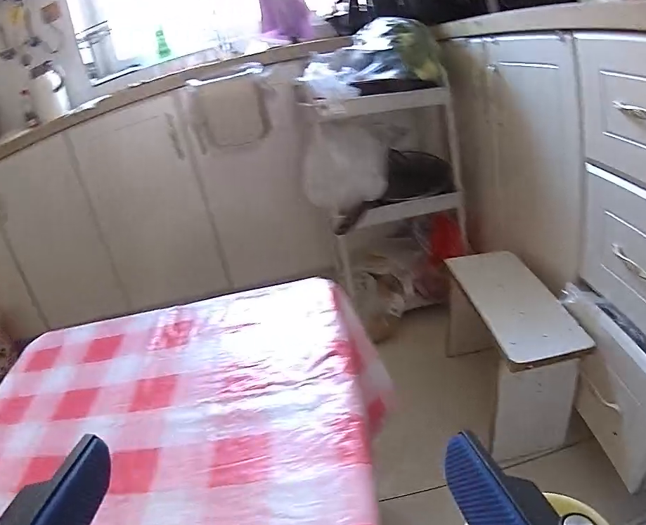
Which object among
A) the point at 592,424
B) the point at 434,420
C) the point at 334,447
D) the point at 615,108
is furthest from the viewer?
the point at 434,420

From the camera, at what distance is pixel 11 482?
1.053 ft

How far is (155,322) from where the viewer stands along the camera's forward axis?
0.571 m

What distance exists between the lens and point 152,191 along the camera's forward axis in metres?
1.238

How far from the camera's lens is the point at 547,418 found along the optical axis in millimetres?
696

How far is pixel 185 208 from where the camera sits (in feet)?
4.170

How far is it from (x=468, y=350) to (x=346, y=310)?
0.586m

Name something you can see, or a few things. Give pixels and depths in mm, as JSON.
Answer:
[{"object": "partly open bottom drawer", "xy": [630, 364], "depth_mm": 532}, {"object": "white stool", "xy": [517, 329], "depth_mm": 690}]

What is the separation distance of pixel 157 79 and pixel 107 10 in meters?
0.825

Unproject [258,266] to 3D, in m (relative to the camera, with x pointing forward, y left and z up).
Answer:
(1.370, 0.205, -0.010)

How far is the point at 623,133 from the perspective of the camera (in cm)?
50.0

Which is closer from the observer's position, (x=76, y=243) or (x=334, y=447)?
(x=334, y=447)

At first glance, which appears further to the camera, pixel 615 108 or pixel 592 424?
pixel 592 424

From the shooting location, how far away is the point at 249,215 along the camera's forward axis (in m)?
1.291

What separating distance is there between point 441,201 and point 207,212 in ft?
2.235

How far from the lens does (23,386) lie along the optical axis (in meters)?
0.477

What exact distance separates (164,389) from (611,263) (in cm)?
69.2

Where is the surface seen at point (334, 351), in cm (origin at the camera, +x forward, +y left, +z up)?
(45.0, -1.2, -9.4)
